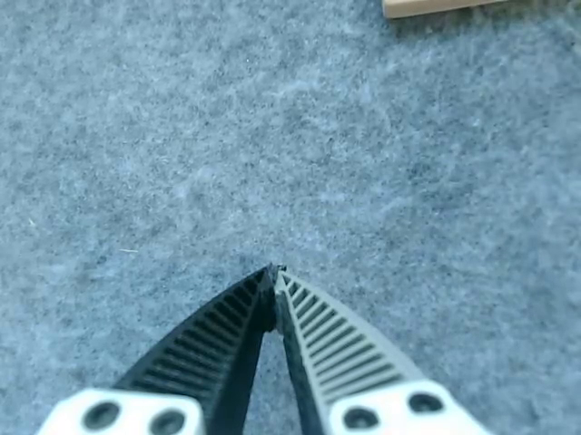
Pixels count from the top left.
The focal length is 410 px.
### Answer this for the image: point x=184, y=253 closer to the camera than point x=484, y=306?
No

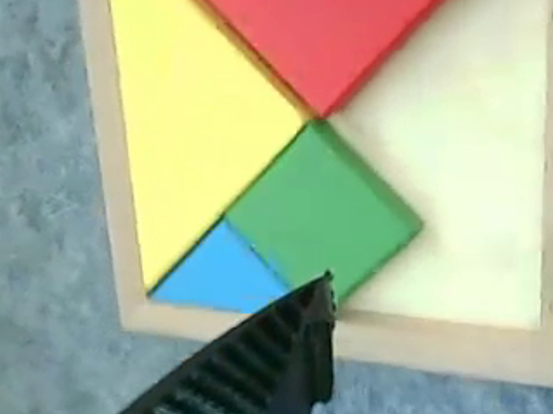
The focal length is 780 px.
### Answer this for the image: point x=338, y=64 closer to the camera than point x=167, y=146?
Yes

